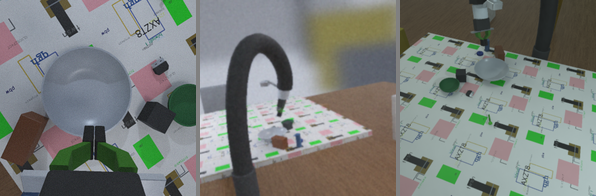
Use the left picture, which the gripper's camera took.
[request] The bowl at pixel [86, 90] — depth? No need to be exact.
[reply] Somewhere near 0.28 metres.
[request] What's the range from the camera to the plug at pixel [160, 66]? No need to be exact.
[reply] That's 0.29 metres.
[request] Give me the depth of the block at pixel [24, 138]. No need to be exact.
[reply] 0.22 metres, roughly.
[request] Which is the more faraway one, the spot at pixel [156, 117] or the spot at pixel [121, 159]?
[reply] The spot at pixel [156, 117], I'd say.
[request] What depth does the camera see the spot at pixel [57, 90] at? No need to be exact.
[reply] Around 0.27 metres.
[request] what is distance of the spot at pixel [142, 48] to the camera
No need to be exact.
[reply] Roughly 0.30 metres from the viewpoint.
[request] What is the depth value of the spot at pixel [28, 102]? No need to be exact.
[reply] Estimated at 0.27 metres.
